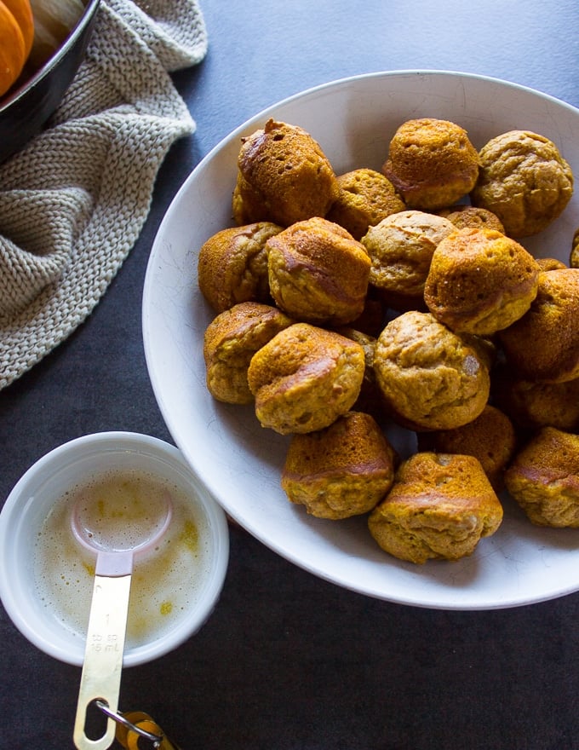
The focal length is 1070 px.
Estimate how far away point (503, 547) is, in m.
0.407
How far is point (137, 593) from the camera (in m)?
0.426
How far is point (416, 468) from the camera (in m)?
0.392
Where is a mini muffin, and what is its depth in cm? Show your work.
Position in the image: (436, 509)
Edges: (373, 536), (490, 487)
Span in the image = sqrt((490 - 373)^2 + (536 - 487)^2) = 127 px
True span ≈ 4.6 cm
Depth = focal length * true span / span in the image = 1070 * 4.6 / 127 = 38.8 cm
